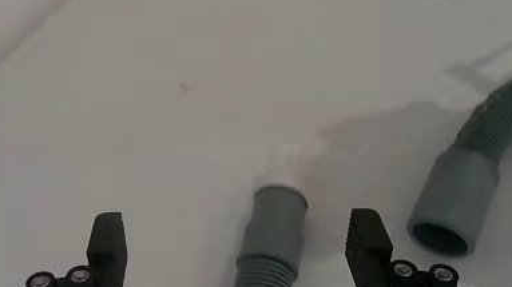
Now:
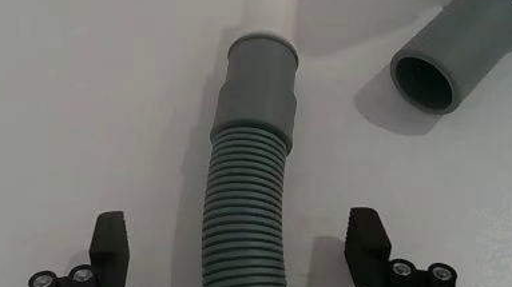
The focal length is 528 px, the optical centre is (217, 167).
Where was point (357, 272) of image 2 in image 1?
on the gripper
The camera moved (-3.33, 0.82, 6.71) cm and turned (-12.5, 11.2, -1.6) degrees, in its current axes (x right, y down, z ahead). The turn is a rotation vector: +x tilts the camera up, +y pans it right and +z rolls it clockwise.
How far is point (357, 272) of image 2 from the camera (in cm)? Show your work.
Same point in image 1: it moves with the camera, so can't triangulate
Depth ≈ 14.1 cm
